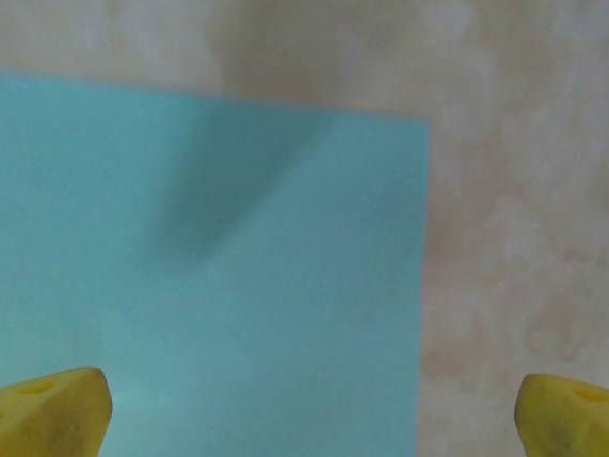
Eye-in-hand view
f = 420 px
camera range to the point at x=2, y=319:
9.6 cm
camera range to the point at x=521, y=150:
15.8 cm
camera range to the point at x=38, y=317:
9.9 cm
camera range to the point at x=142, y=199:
10.7 cm
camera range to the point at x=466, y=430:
15.5 cm
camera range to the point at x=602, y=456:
6.7 cm
